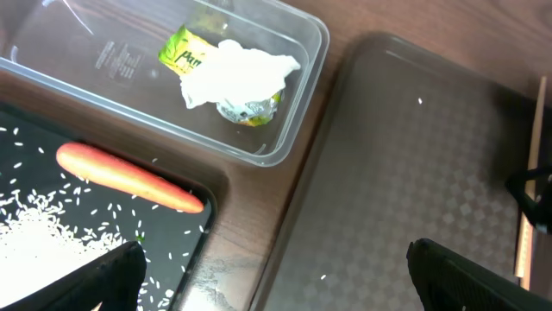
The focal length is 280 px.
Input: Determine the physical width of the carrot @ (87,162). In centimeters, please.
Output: 2.6 centimeters
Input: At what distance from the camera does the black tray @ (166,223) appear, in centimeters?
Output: 27.4 centimeters
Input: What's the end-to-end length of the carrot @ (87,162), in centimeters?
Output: 13.8 centimeters
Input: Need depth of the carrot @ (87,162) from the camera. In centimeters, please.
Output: 24.9 centimeters
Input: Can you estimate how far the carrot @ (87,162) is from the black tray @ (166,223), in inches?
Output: 3.5 inches
